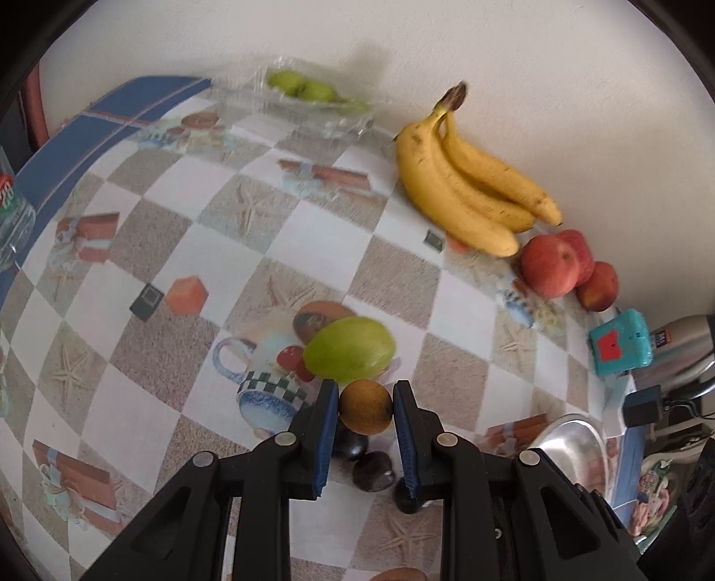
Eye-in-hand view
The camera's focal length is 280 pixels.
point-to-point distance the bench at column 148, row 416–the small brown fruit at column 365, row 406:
14 cm.
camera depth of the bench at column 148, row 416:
12 cm.
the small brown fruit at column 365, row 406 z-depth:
12 cm.
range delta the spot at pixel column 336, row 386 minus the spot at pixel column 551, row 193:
-18 cm.
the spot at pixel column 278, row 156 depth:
23 cm.
